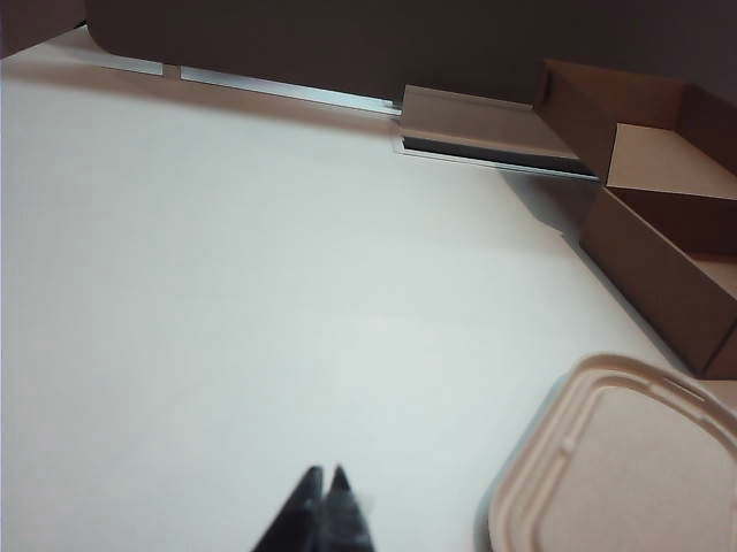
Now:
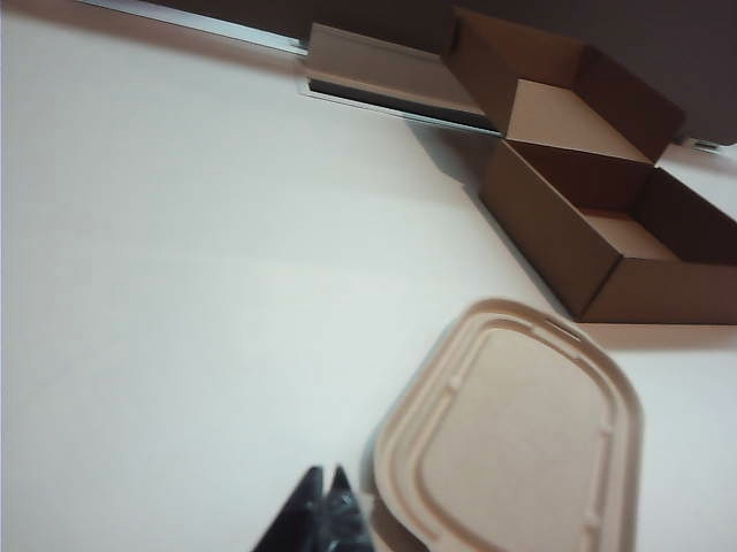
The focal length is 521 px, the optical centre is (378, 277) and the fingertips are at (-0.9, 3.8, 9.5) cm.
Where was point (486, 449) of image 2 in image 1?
[607, 517]
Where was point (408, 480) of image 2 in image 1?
[525, 544]
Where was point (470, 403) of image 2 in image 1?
[587, 466]
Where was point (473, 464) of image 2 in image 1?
[594, 533]
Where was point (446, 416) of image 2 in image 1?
[561, 481]
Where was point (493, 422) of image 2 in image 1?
[613, 489]
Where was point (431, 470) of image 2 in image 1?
[549, 536]
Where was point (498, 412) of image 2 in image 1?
[617, 478]
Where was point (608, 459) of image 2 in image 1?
out of view
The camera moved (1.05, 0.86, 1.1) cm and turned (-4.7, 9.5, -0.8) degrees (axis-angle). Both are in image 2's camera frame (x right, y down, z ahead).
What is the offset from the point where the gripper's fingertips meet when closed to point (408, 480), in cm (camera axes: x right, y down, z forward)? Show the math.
Match in image 1: (525, 544)
Lens distortion: small
Without the rotation = (525, 544) rotated by (4.7, -9.5, 0.8) degrees = (428, 486)
Parallax in x = 428 - 408 = 20 px
Pixels from centre = 428 - 378 = 50 px
Depth = (focal length × move right - pixels from centre × move ahead) / parallax = (521 × 1.05 - 50 × 1.1) / 20 = (547.05 - 55) / 20 = 492.05 / 20 = 24.6 cm
Right of the camera = (x - centre x) × depth / focal length = (408 - 378) × 24.6 / 521 = 1.4 cm
Down from the camera = (y - centre y) × depth / focal length = (480 - 277) × 24.6 / 521 = 9.6 cm
From the fingertips = (right, down, depth) - fingertips = (1.4, 9.6, 24.6) - (-0.9, 3.8, 9.5) = (2.3, 5.8, 15.1) cm
Between the fingers? no
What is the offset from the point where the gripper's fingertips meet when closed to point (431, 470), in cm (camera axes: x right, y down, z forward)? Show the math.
Match in image 1: (549, 536)
Lens distortion: small
Without the rotation = (549, 536) rotated by (4.7, -9.5, 0.8) degrees = (450, 478)
Parallax in x = 450 - 431 = 19 px
Pixels from centre = 450 - 378 = 72 px
Depth = (focal length × move right - pixels from centre × move ahead) / parallax = (521 × 1.05 - 72 × 1.1) / 19 = (547.05 - 79.2) / 19 = 467.85 / 19 = 24.6 cm
Right of the camera = (x - centre x) × depth / focal length = (431 - 378) × 24.6 / 521 = 2.5 cm
Down from the camera = (y - centre y) × depth / focal length = (470 - 277) × 24.6 / 521 = 9.1 cm
From the fingertips = (right, down, depth) - fingertips = (2.5, 9.1, 24.6) - (-0.9, 3.8, 9.5) = (3.4, 5.3, 15.1) cm
Between the fingers? no
